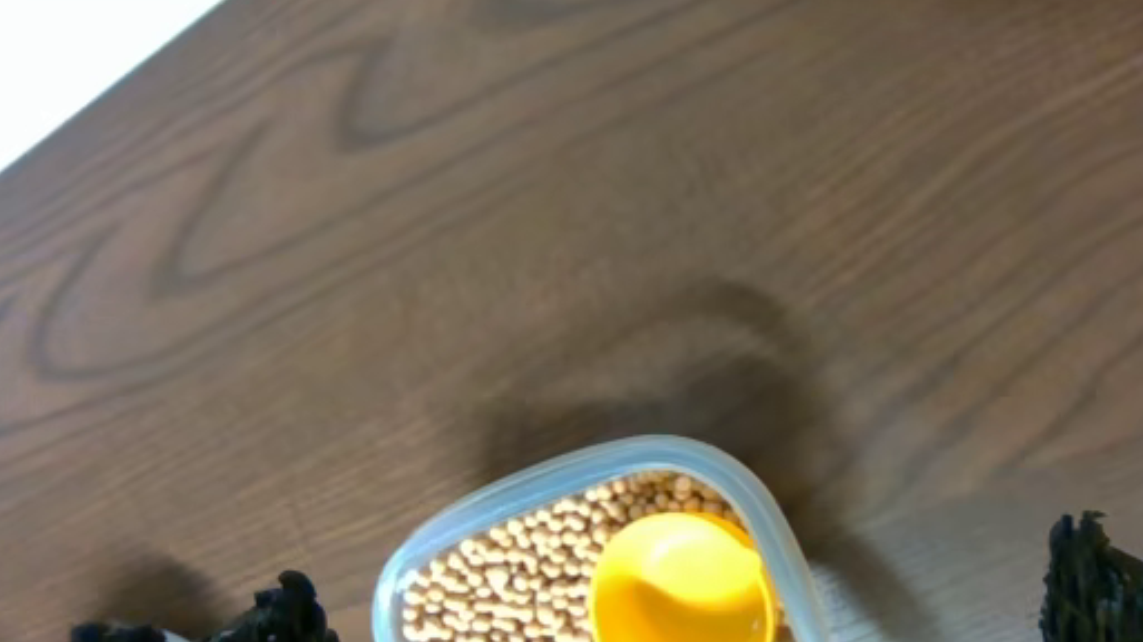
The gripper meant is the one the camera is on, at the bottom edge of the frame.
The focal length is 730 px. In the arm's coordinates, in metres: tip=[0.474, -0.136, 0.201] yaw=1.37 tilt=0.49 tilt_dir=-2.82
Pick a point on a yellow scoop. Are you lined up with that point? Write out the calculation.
Yellow scoop: pixel (680, 591)
Going straight down, the gripper lands at: (796, 447)
Offset right in the image ≈ -0.036 m
Offset up in the image ≈ -0.047 m
Image right, in the arm's axes = (cos(yaw), sin(yaw)) = (cos(1.37), sin(1.37)) = (0.199, 0.980)
Image up, in the arm's axes = (-sin(yaw), cos(yaw)) = (-0.980, 0.199)
Move = offset right × image right + offset up × image up = -0.036 × (0.199, 0.980) + (-0.047) × (-0.980, 0.199) = (0.039, -0.045) m
Target = tip + move = (0.474, -0.136) + (0.039, -0.045) = (0.513, -0.181) m
Length of the move = √(0.039² + (-0.045)²) = 0.060 m
Lined up (within 0.02 m)? 0.060 ≥ 0.02, so no
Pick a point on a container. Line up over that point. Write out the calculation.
Container: pixel (562, 478)
Going straight down, the gripper lands at: (796, 447)
Offset right in the image ≈ -0.074 m
Offset up in the image ≈ -0.006 m
Image right, in the arm's axes = (cos(yaw), sin(yaw)) = (cos(1.37), sin(1.37)) = (0.199, 0.980)
Image up, in the arm's axes = (-sin(yaw), cos(yaw)) = (-0.980, 0.199)
Move = offset right × image right + offset up × image up = -0.074 × (0.199, 0.980) + (-0.006) × (-0.980, 0.199) = (-0.009, -0.074) m
Target = tip + move = (0.474, -0.136) + (-0.009, -0.074) = (0.465, -0.210) m
Length of the move = √((-0.009)² + (-0.074)²) = 0.075 m
Lined up to begin with (within 0.02 m)? 0.075 ≥ 0.02, so no
